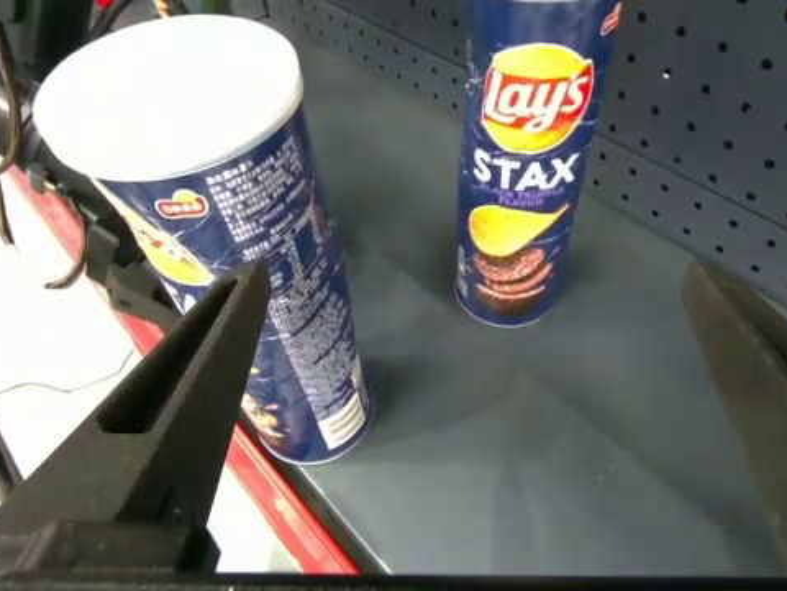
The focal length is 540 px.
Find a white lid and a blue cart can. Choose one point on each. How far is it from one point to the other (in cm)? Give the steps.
White lid: pixel (169, 96), depth ≈ 14.3 cm
Blue cart can: pixel (541, 41), depth ≈ 18.1 cm
Difference in the image plane ≈ 11.2 cm
Depth difference = 18.1 - 14.3 = 3.8 cm
Distance = √(difference in the image plane² + depth difference²) = √(11.2² + 3.8²) = 11.8 cm
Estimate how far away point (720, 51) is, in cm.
28.8
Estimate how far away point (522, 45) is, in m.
0.184
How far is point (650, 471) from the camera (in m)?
0.274
